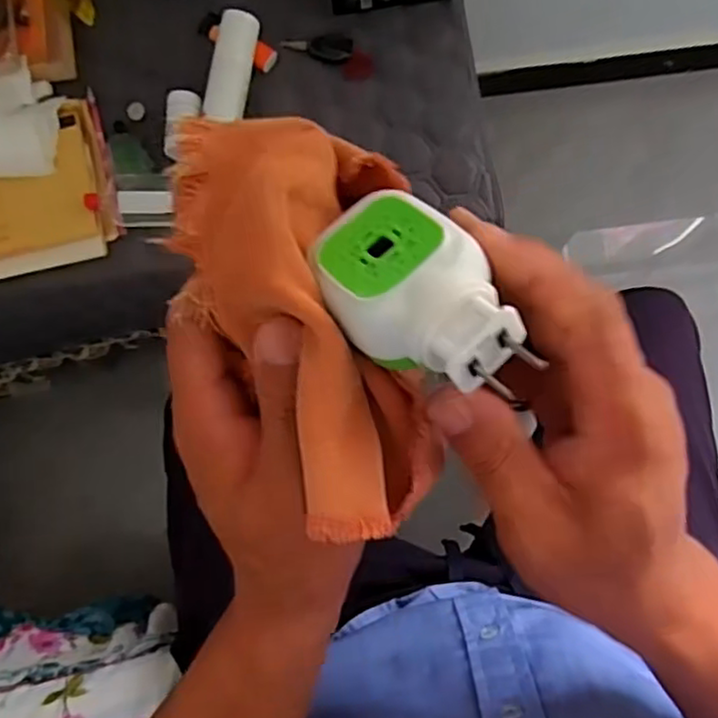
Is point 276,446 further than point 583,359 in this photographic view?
Yes

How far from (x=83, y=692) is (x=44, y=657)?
0.293 ft

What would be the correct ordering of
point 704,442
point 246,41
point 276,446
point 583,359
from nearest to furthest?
point 583,359 < point 276,446 < point 704,442 < point 246,41

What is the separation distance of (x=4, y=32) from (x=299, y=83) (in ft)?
0.935

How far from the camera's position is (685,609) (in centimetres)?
24.0

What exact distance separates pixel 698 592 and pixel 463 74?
1.899ft

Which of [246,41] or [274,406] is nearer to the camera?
[274,406]

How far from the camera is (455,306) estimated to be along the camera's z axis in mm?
206

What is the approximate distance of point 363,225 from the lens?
228mm

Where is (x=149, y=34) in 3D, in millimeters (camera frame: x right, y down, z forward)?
(-216, -336, 717)

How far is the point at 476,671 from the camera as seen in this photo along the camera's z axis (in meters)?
0.360

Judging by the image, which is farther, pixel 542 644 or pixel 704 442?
pixel 704 442

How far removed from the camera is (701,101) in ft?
3.959

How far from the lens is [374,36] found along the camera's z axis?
69.9 cm

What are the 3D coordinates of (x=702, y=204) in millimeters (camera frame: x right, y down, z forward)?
(659, -295, 1280)

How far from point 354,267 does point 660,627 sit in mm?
170

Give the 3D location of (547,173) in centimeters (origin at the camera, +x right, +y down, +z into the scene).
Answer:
(37.0, -36.1, 131.6)

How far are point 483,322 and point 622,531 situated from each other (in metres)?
0.085

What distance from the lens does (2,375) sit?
3.220ft

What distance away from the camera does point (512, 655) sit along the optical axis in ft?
1.211

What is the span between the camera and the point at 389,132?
2.209 feet

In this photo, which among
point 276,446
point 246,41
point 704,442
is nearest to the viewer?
point 276,446

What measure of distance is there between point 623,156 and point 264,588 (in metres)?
1.260
